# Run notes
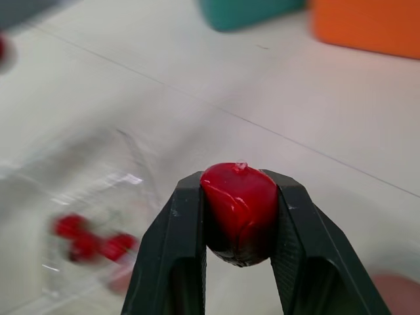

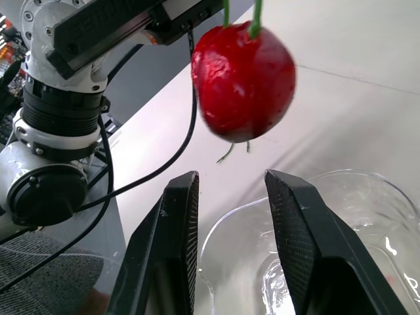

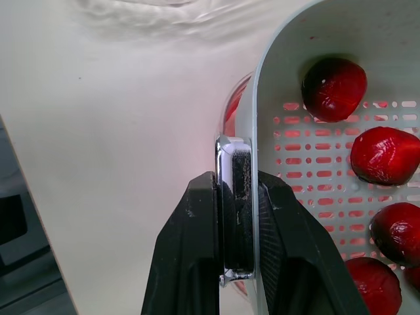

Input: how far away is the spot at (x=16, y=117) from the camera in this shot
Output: approximately 208mm
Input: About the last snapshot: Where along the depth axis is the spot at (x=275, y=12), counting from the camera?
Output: approximately 228mm
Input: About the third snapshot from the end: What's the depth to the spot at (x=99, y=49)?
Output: approximately 524mm
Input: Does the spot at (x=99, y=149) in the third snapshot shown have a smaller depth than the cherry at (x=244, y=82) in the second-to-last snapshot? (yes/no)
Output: no
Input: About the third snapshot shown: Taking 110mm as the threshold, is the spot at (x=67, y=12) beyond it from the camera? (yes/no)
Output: yes
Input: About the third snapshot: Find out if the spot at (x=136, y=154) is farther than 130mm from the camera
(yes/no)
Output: yes
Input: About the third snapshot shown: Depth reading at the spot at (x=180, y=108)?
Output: approximately 218mm
